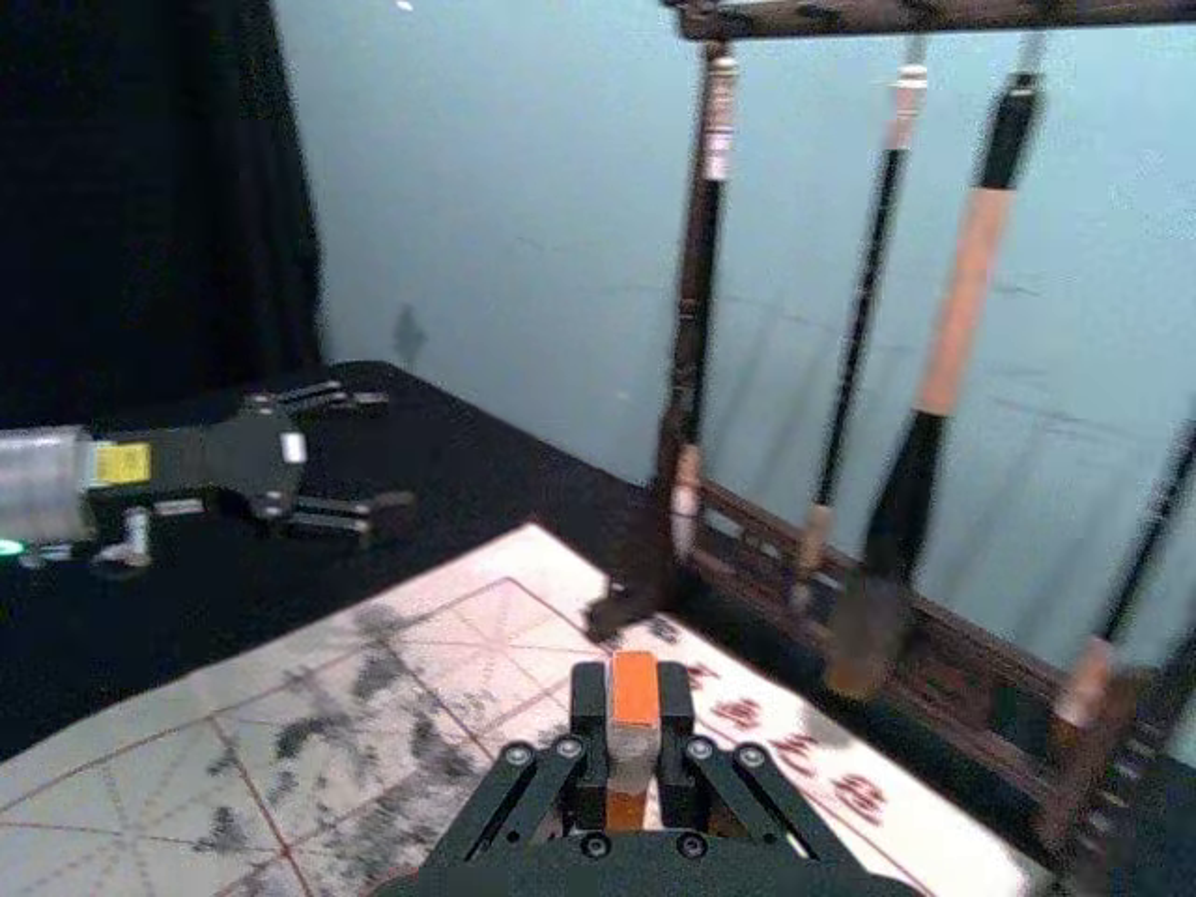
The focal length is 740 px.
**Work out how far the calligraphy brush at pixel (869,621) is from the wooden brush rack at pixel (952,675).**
approx 4.9 cm

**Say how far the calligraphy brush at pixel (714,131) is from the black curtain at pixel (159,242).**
About 76.7 cm.

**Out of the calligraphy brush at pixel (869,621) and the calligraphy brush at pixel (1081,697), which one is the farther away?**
The calligraphy brush at pixel (869,621) is the more distant one.

